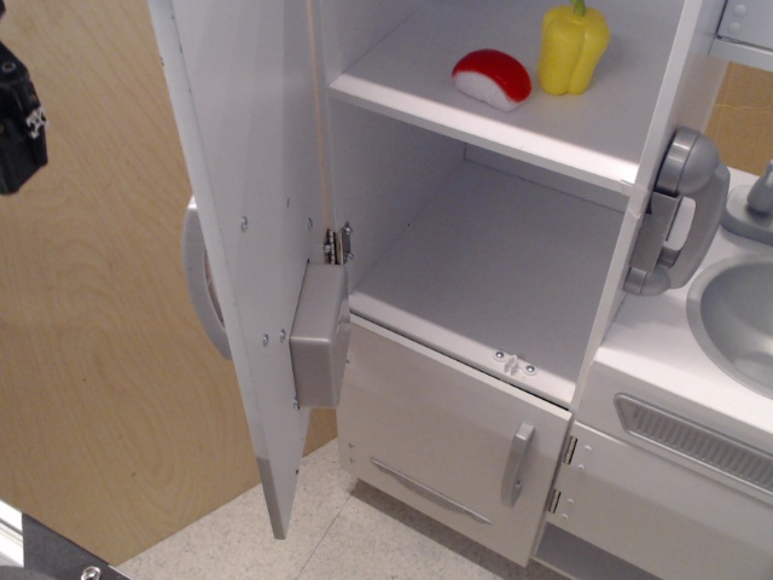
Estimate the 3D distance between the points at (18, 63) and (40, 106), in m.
0.020
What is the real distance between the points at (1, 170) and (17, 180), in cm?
0.8
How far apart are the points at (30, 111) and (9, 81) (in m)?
0.018
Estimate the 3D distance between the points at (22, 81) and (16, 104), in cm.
1.4
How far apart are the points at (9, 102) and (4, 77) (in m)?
0.017
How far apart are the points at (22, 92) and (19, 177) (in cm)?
4.7
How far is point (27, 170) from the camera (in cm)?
34.1
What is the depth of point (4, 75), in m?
0.288
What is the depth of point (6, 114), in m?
0.304
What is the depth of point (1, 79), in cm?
28.7
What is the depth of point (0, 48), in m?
0.297
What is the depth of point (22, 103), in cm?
30.0
